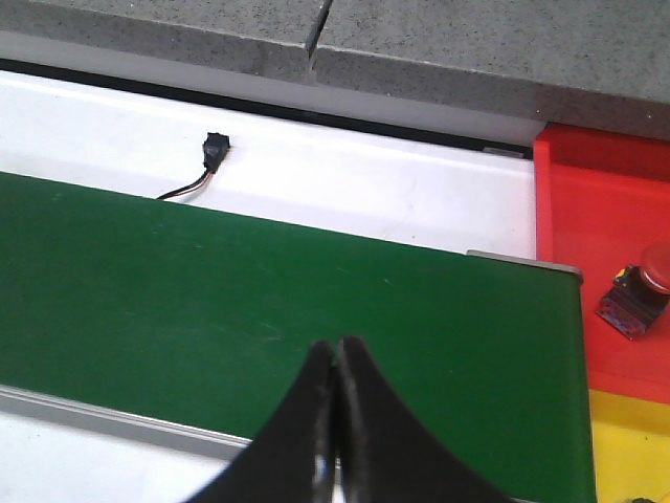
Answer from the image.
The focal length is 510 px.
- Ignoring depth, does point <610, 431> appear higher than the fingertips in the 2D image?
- No.
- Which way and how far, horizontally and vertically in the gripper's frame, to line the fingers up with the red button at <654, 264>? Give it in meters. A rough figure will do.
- The alignment correction needed for the red button at <654, 264> in the gripper's own frame is 0.21 meters to the right and 0.07 meters down.
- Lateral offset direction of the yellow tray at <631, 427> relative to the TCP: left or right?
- To center on the yellow tray at <631, 427>, the arm must translate right.
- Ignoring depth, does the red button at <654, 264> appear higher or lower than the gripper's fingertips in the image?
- In the image, the red button at <654, 264> appears higher than the gripper's fingertips.
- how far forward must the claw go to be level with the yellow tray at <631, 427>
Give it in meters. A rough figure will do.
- Ignoring sideways offset, the yellow tray at <631, 427> is ahead of the fingertips along the gripper's pointing direction by 0.19 meters.
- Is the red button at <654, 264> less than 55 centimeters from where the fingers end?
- yes
